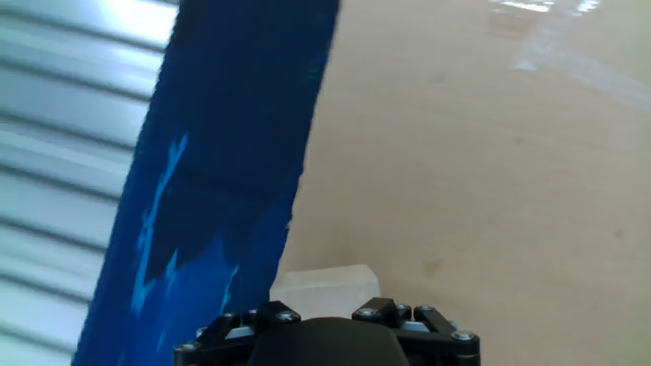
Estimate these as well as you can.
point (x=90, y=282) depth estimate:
340mm.
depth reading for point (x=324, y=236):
331mm.
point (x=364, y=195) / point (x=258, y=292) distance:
104mm.
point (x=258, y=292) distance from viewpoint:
333mm.
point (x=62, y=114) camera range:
348mm.
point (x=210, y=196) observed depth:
340mm.
